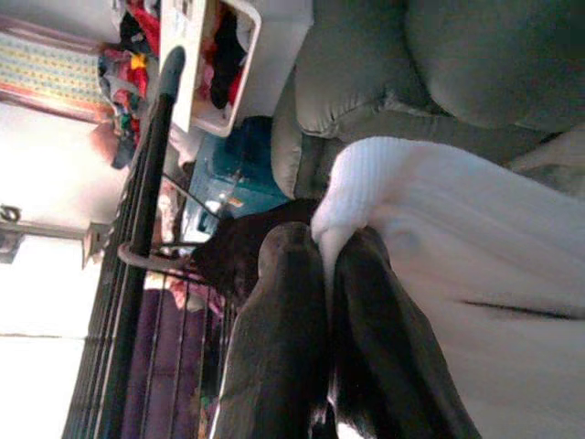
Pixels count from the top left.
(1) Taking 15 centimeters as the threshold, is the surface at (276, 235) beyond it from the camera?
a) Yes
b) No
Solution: b
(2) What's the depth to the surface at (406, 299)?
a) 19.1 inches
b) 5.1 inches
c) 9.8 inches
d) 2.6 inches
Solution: d
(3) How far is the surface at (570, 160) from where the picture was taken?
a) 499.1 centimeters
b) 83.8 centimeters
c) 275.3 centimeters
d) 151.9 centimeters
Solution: b
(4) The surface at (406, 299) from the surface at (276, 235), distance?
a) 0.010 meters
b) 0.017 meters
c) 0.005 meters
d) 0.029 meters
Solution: d
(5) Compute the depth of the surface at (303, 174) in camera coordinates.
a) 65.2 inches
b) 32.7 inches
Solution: b
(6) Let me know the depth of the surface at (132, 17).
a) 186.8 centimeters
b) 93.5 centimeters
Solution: b
